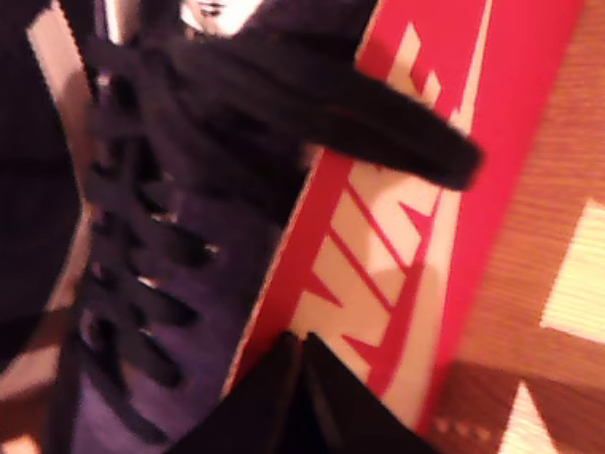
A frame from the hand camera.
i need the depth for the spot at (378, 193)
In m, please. Close to 0.139m.
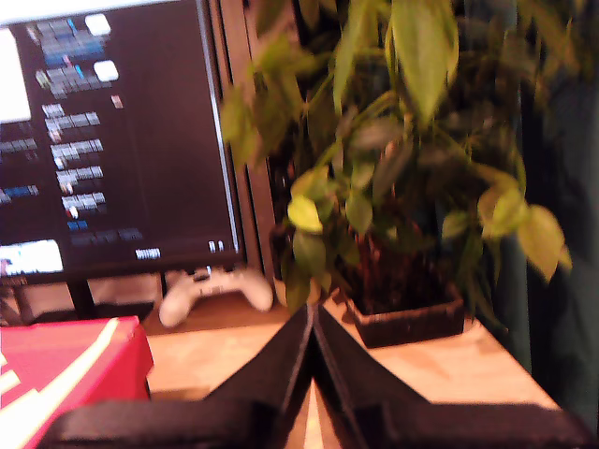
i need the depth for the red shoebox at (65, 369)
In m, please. Close to 0.328m.
